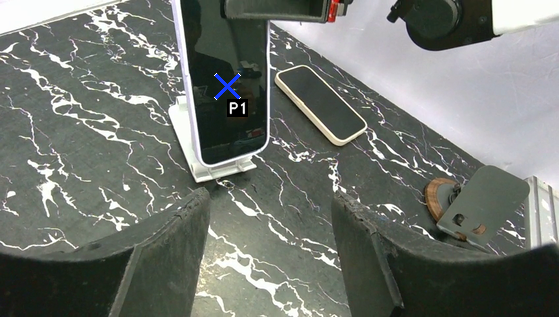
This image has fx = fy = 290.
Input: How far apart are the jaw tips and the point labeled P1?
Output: 119 millimeters
